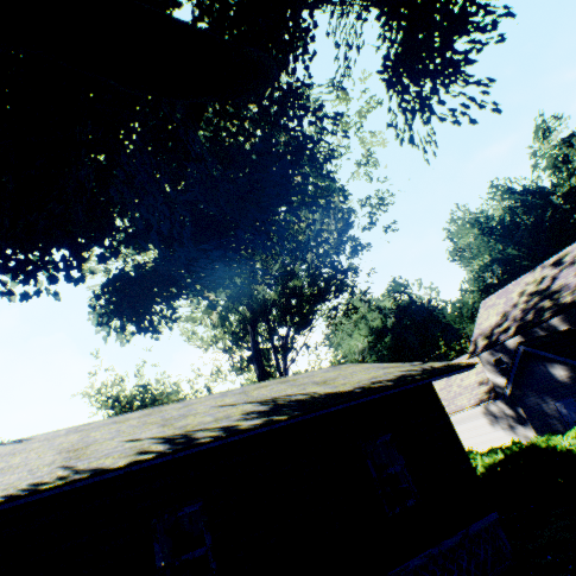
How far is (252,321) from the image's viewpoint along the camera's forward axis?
24056 mm

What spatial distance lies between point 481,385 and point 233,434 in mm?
31437

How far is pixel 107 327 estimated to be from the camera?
10.7 metres

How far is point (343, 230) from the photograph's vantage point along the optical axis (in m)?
25.8

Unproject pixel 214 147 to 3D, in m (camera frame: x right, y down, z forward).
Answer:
(-2.29, -4.32, 11.40)

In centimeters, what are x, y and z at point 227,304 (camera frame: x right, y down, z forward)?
(-359, 94, 2226)

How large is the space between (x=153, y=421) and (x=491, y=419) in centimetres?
2964

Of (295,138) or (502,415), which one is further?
(502,415)

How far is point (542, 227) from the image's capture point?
62.0m

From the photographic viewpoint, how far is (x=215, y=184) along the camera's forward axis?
7.97m

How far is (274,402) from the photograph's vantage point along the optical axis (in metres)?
10.1

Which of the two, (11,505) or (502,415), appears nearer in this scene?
(11,505)

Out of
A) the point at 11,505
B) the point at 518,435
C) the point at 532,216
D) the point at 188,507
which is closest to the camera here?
the point at 11,505

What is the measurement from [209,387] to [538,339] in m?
42.4

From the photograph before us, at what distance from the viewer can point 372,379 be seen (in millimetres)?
10994

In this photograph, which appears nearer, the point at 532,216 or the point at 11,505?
the point at 11,505

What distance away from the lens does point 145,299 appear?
34.8 ft

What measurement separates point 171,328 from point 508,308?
29.2m

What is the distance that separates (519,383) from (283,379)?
1691 cm

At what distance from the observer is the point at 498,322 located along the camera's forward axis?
3144 cm

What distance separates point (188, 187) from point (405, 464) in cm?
1035

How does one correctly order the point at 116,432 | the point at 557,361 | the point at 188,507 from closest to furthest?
the point at 188,507 → the point at 116,432 → the point at 557,361

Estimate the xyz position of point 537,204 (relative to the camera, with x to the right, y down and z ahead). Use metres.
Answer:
(40.33, -13.56, 61.72)
